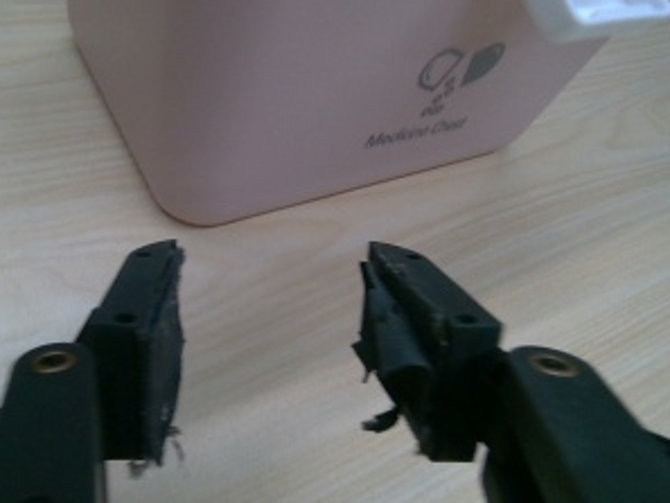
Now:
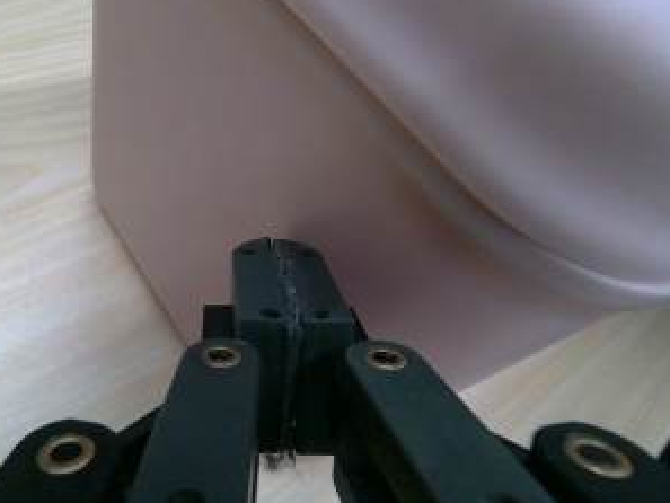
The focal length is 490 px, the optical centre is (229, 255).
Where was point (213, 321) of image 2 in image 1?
on the gripper
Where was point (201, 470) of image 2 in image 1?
on the gripper
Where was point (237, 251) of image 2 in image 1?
moved
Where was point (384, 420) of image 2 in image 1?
on the gripper
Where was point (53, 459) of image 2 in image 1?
on the gripper
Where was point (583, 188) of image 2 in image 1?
out of view
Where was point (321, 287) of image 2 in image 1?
on the gripper
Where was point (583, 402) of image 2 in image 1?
out of view
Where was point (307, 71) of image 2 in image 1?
out of view
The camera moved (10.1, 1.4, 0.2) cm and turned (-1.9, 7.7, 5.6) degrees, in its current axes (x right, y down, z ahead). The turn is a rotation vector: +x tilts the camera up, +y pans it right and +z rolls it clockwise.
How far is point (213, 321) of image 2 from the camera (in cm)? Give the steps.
Same point in image 1: it moves with the camera, so can't triangulate
Depth ≈ 9.3 cm
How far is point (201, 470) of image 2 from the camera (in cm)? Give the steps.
Same point in image 1: it moves with the camera, so can't triangulate
Depth ≈ 5.3 cm
